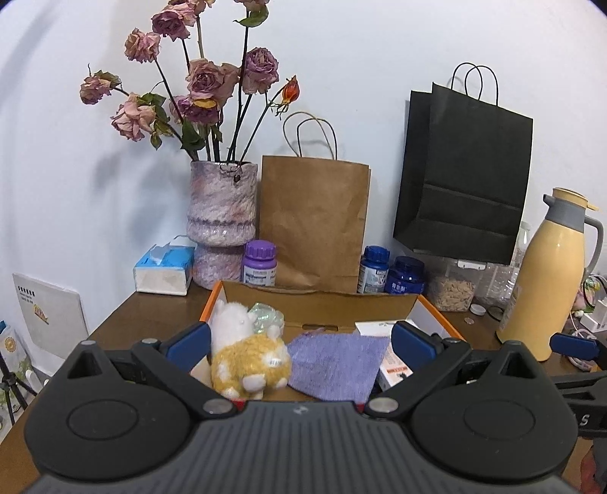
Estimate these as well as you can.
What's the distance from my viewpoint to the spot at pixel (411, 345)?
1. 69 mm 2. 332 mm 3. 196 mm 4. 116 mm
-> 4. 116 mm
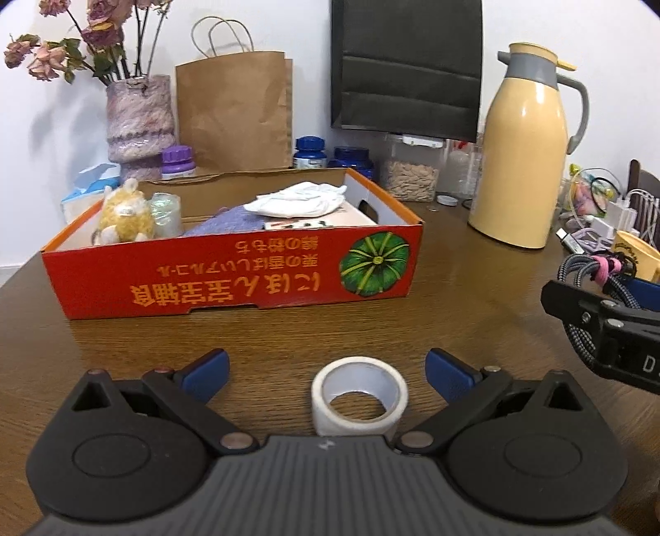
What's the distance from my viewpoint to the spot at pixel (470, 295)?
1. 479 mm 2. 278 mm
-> 2. 278 mm
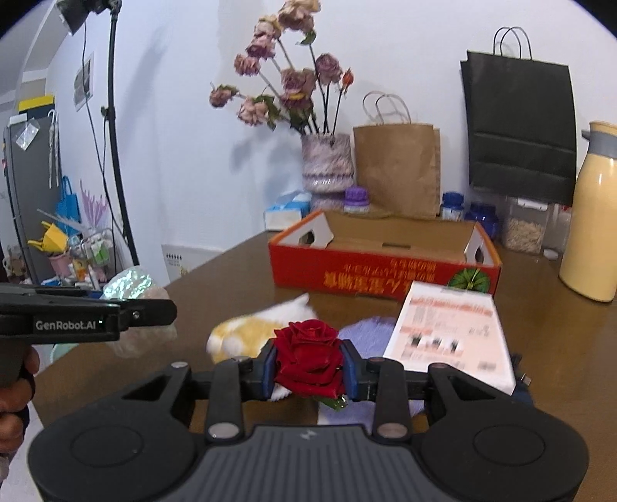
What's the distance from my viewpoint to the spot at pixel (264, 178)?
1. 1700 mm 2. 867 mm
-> 2. 867 mm
